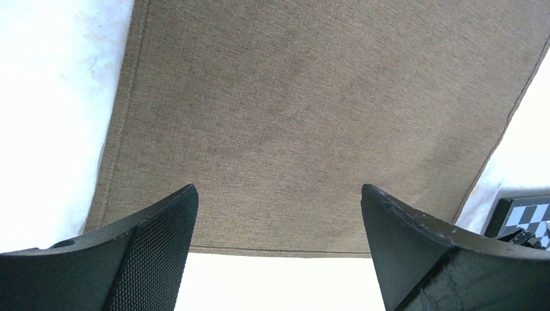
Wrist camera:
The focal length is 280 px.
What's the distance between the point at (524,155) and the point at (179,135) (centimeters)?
about 52.2 cm

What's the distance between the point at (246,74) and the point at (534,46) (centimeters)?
about 39.1 cm

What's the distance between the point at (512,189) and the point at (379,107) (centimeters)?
about 34.9 cm

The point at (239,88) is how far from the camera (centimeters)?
about 23.7 cm

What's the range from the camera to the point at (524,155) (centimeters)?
about 44.5 cm

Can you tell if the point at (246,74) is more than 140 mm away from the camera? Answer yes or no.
yes

